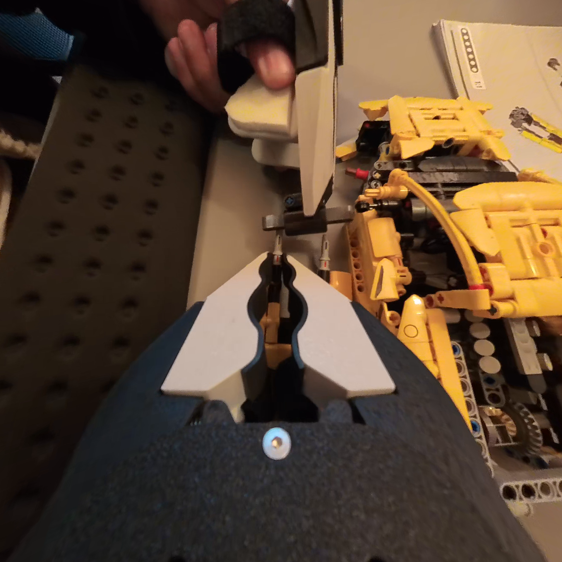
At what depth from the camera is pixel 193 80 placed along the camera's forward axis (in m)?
0.16

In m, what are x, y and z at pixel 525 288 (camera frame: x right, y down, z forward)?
(0.099, 0.003, 0.095)

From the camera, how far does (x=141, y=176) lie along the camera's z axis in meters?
0.15

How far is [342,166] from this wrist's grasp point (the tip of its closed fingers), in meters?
0.10

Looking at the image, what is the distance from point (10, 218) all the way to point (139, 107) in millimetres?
138

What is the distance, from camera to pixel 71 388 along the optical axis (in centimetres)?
11.7

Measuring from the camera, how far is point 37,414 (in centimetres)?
11.2

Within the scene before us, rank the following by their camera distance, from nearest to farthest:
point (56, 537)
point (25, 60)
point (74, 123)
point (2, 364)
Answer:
1. point (56, 537)
2. point (2, 364)
3. point (74, 123)
4. point (25, 60)

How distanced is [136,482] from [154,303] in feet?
0.35

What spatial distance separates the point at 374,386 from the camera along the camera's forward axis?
6.5 cm

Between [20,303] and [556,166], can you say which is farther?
[556,166]

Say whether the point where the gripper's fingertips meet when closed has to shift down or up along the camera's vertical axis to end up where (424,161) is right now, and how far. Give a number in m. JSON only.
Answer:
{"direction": "up", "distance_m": 0.058}

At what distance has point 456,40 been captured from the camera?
22.9 cm

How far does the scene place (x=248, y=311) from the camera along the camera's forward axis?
90mm

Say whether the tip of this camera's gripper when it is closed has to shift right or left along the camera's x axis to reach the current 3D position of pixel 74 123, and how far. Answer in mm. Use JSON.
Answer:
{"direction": "left", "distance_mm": 137}

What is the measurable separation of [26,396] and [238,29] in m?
0.20

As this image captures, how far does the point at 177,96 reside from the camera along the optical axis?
0.18 m

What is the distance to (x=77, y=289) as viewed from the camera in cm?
13.0

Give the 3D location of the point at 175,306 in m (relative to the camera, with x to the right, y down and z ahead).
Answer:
(-0.065, 0.015, 0.144)

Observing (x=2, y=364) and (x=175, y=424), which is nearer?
(x=175, y=424)

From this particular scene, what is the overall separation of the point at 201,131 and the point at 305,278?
151 mm

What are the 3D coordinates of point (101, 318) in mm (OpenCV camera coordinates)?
(-98, 20, 128)

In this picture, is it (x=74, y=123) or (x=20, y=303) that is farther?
(x=74, y=123)

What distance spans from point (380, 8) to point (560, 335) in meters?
0.34

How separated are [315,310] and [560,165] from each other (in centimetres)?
23.5

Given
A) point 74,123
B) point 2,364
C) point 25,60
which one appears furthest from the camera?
point 25,60

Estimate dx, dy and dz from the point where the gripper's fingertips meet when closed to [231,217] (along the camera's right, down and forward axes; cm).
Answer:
(-3.6, -3.1, 2.2)
